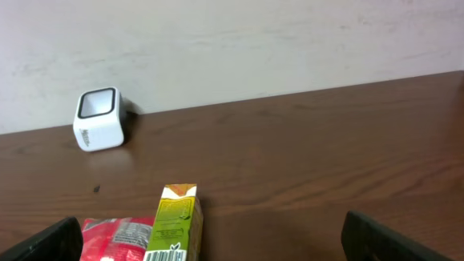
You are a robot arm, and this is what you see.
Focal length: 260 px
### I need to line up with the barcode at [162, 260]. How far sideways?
left by 1.5 in

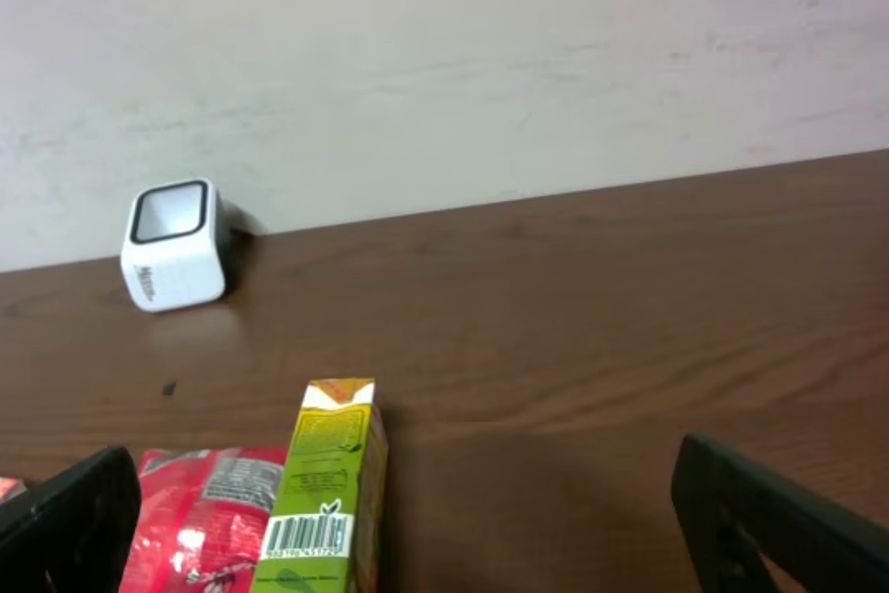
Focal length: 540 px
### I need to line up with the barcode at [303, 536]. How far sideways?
left by 1.5 in

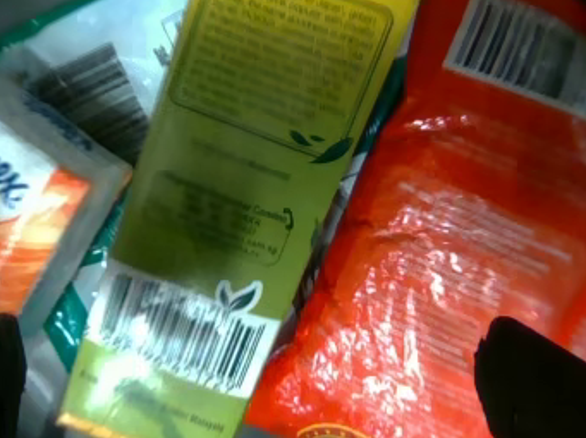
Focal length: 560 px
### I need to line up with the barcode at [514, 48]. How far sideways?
right by 2.4 in

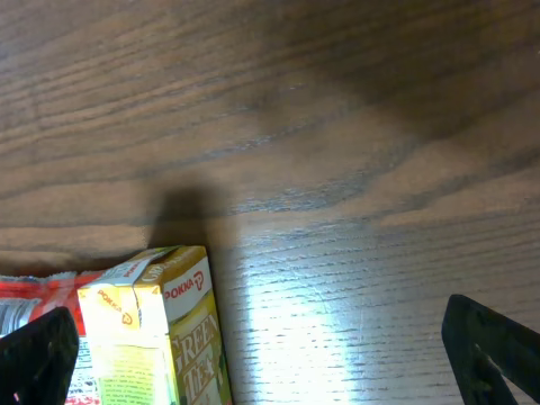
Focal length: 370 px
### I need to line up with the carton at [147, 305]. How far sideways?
left by 1.6 in

